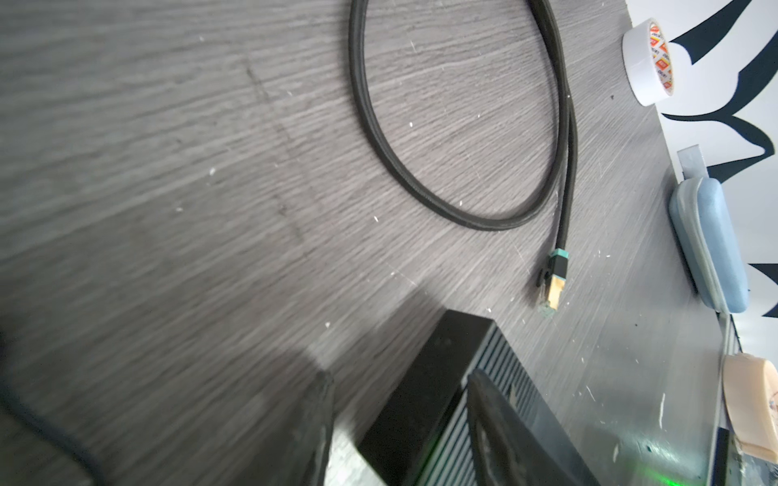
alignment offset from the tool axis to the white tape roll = Right by 29.0 cm, up by 12.7 cm.
